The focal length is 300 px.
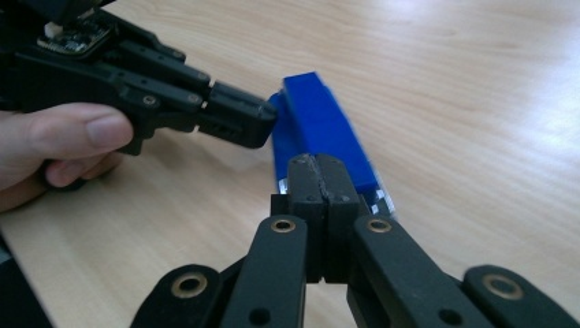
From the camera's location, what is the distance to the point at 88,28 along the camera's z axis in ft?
0.46

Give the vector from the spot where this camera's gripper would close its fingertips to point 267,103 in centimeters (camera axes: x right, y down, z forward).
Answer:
(-2.2, -4.2, 6.0)

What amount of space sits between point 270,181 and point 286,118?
0.04 metres

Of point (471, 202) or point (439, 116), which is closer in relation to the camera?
point (471, 202)

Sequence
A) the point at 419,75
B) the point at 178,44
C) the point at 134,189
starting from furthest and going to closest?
the point at 178,44 > the point at 419,75 > the point at 134,189

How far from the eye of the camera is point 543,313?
0.05m

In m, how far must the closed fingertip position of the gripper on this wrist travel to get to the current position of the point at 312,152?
0.01

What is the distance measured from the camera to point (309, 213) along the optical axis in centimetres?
7.9

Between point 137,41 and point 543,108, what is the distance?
259mm

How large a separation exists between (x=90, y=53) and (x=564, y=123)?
272 mm

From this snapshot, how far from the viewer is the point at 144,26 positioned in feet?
1.15

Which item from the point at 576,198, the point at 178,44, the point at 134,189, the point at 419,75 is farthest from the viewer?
the point at 178,44

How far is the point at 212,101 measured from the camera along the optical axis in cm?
15.7

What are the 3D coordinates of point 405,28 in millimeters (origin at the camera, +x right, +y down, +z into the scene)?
(111, -130, 283)

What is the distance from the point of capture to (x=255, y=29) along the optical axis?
0.32m

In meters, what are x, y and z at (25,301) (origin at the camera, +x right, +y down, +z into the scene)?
(-0.144, 0.075, 0.161)

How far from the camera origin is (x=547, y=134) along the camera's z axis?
0.607 feet

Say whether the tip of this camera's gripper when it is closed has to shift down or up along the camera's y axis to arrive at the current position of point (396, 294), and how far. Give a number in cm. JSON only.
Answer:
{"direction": "down", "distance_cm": 1.6}

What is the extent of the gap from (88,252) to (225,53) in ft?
0.67

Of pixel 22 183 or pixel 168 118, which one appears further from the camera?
pixel 22 183

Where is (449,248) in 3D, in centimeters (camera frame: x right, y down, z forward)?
(8.0, 4.2, 14.8)

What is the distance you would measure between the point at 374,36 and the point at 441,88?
0.302 ft

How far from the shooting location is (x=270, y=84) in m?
0.25

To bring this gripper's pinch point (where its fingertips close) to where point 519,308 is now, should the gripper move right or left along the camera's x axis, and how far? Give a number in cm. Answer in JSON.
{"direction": "right", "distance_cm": 3.0}

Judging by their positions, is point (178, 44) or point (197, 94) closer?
point (197, 94)

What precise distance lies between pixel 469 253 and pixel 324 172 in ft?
0.34

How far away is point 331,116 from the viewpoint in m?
0.14
